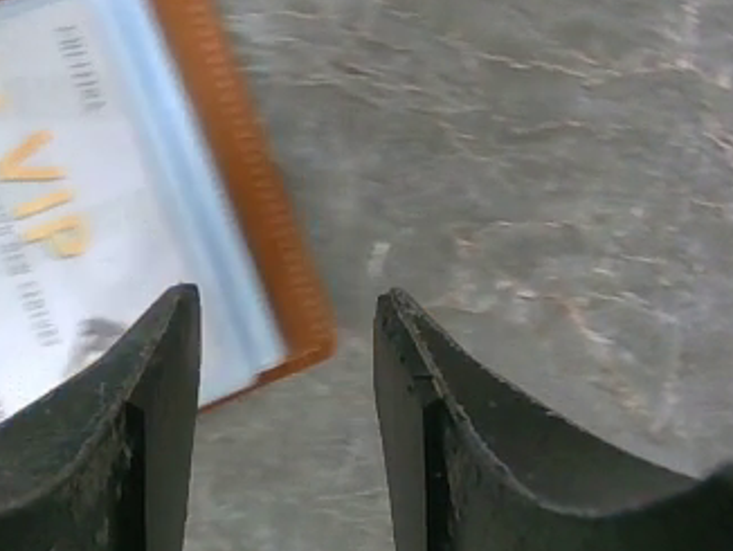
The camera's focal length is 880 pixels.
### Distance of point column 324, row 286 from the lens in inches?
8.3in

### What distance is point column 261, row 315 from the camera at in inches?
8.1in

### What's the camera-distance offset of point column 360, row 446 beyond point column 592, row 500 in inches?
6.1in

